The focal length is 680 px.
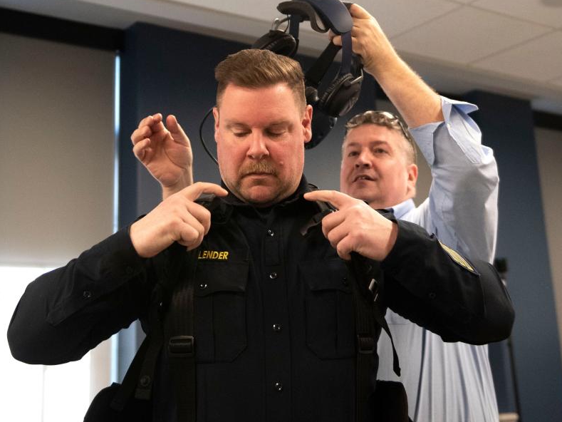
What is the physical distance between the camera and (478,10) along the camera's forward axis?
12.1 feet

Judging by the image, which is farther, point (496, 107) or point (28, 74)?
point (496, 107)

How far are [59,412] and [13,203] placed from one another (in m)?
1.10

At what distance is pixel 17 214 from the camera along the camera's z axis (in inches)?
139

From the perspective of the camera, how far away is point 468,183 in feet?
5.21

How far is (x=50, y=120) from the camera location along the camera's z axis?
3.69 meters

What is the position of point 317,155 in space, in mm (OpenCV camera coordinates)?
(231, -351, 4320)

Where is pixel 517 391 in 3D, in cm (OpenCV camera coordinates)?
(161, 123, 465)

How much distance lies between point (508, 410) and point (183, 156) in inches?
160

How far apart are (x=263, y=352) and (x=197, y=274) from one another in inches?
6.8

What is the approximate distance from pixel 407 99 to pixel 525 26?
8.85 feet

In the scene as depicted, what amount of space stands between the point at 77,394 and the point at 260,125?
9.03ft

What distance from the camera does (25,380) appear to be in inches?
133

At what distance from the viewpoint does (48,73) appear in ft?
12.2

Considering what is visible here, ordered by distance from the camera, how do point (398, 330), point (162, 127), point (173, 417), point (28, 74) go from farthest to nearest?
point (28, 74), point (398, 330), point (162, 127), point (173, 417)

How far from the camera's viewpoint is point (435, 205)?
67.1 inches

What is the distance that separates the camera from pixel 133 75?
381cm

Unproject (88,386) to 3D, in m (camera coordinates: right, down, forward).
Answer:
(-1.01, 0.92, 3.56)

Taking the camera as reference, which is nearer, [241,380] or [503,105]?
[241,380]

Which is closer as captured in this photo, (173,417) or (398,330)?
(173,417)

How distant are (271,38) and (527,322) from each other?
4110 mm

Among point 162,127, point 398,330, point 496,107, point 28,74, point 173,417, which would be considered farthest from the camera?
point 496,107

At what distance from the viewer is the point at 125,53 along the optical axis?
3.95 meters
